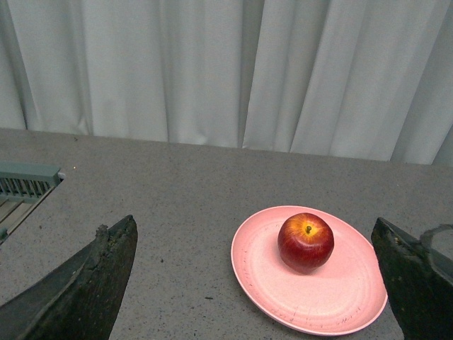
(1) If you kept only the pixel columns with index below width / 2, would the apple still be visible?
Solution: no
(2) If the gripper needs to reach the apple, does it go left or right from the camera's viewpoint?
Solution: right
